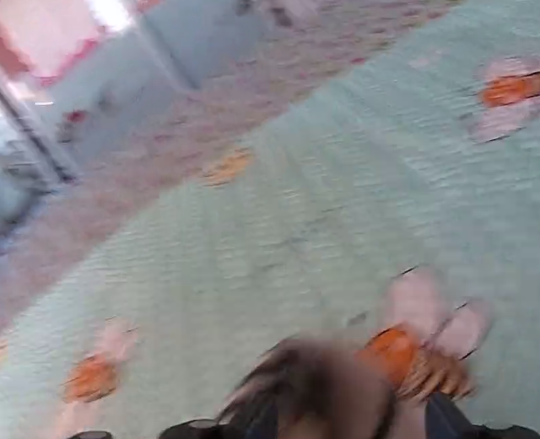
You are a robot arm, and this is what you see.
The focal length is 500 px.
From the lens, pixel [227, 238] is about 53.6 cm away.
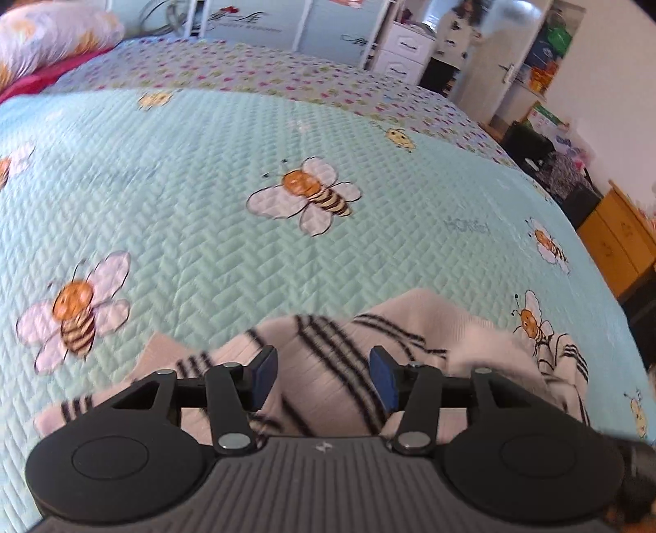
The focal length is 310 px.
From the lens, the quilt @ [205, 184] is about 35.4 cm away.
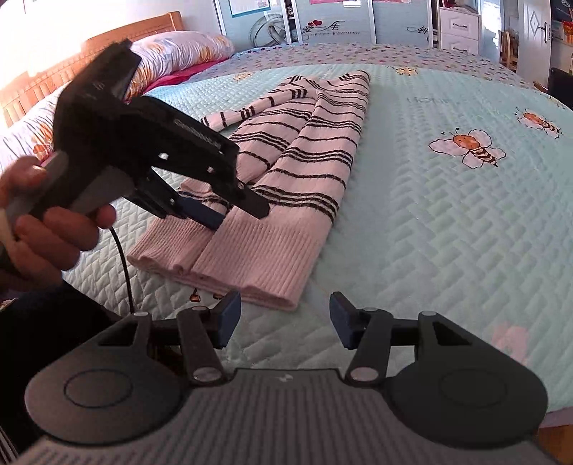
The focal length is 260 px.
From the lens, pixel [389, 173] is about 29.9 cm away.
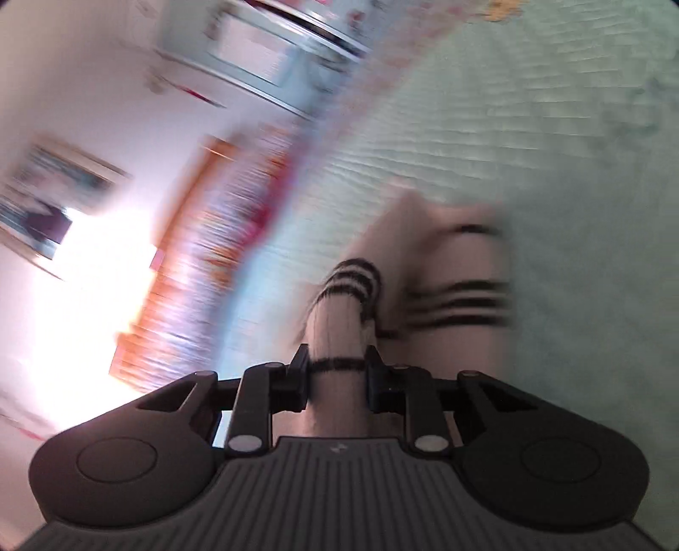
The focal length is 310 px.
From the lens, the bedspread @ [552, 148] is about 14.3 cm away.
